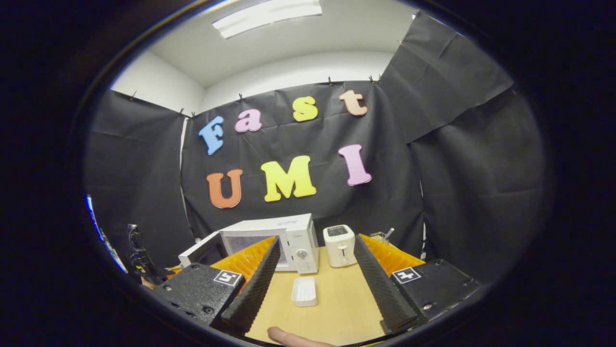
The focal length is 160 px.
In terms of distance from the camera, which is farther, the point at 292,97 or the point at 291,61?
the point at 291,61

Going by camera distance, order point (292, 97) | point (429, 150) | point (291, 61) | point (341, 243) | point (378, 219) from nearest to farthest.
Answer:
point (341, 243) < point (429, 150) < point (378, 219) < point (292, 97) < point (291, 61)

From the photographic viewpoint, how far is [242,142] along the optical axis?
108.9 cm

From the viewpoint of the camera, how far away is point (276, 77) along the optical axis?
1.429m

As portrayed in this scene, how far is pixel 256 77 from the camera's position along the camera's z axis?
1469mm

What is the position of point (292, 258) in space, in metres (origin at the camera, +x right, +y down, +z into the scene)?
(-0.070, 0.375, 0.548)

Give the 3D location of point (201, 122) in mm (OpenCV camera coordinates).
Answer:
(-976, -559, 1061)

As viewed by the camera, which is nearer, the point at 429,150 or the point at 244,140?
the point at 429,150

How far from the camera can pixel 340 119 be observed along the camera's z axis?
1.053 metres

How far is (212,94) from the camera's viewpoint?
1522mm

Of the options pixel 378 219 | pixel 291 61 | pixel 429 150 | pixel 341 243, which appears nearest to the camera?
pixel 341 243

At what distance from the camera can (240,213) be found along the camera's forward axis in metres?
1.006

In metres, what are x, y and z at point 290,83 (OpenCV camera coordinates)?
(-0.182, -0.984, 1.190)

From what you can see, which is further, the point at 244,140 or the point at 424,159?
the point at 244,140

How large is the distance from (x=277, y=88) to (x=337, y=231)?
54.37 inches

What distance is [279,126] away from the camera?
1.109m

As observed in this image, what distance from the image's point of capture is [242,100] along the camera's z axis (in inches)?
45.01

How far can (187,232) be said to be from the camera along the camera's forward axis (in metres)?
0.820

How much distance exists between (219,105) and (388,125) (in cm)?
148.4

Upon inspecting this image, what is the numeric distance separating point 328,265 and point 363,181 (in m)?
0.621

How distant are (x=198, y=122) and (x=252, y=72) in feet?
3.749

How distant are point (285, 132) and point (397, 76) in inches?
39.78

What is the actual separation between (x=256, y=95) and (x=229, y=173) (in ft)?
2.714
